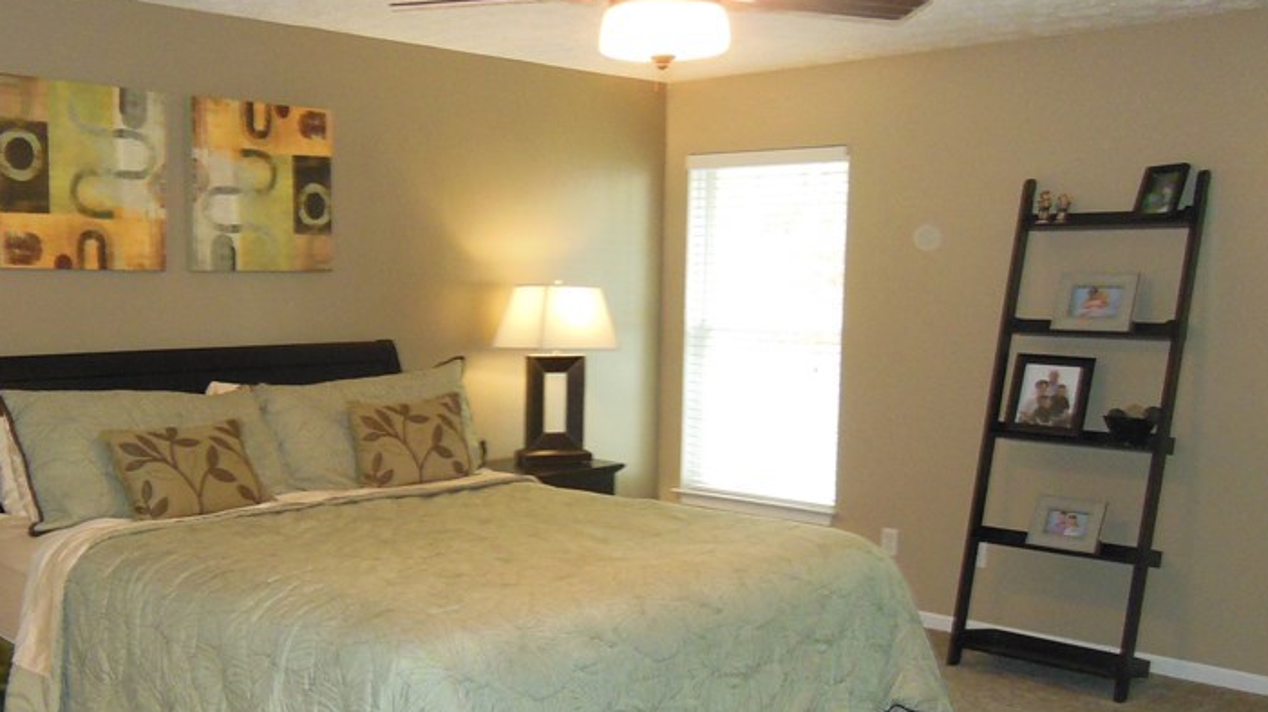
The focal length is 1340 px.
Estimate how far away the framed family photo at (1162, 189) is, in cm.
492.5
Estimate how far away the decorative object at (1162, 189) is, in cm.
492.5
